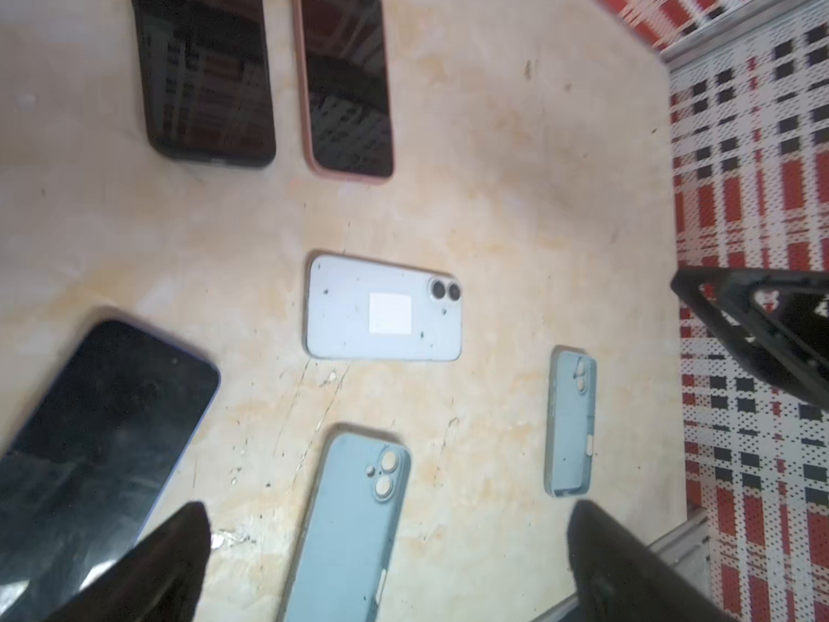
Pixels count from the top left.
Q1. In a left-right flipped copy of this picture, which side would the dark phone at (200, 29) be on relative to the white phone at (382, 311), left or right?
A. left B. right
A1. B

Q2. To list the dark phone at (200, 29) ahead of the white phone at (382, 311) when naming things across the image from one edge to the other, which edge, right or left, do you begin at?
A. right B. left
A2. B

